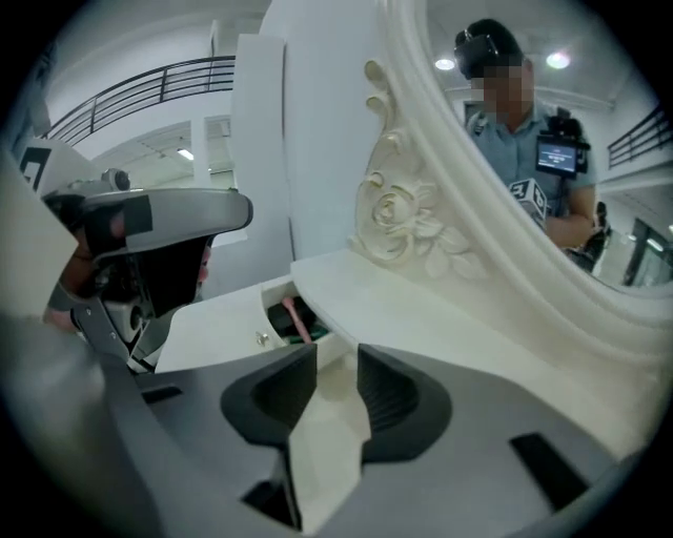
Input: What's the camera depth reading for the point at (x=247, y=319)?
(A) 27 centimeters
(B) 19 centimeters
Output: (A) 27 centimeters
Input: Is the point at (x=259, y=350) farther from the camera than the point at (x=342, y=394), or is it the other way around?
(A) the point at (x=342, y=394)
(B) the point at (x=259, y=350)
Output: (B) the point at (x=259, y=350)
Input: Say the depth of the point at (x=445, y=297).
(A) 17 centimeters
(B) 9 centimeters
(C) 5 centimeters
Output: (A) 17 centimeters
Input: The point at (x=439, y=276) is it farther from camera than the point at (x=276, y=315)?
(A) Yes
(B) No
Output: (B) No
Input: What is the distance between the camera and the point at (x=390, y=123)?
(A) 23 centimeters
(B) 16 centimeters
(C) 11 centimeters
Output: (B) 16 centimeters
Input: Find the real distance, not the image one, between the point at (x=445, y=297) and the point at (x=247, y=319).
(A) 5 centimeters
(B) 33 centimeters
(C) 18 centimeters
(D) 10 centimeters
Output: (B) 33 centimeters
